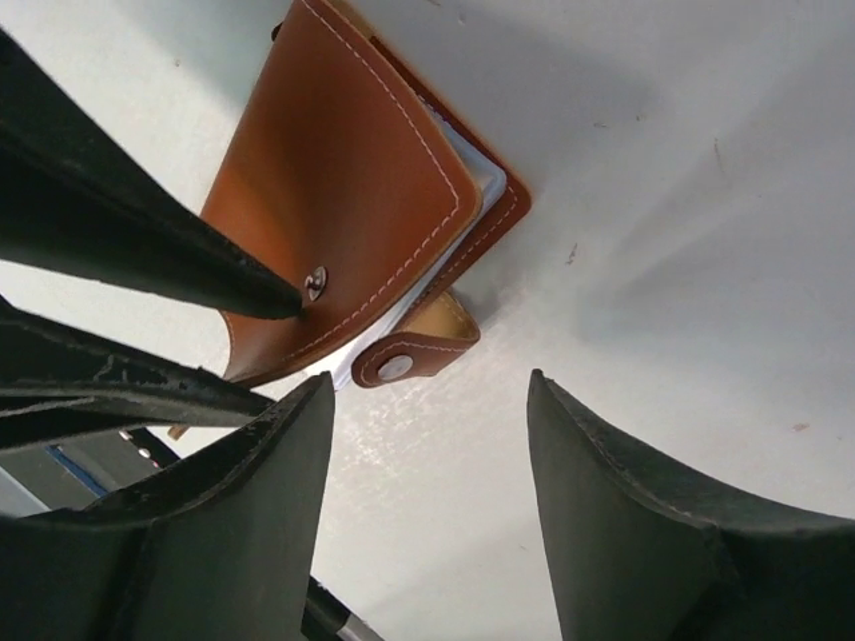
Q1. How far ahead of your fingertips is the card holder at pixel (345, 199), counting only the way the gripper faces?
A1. approx. 2.6 centimeters

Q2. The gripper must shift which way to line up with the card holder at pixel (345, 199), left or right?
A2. left

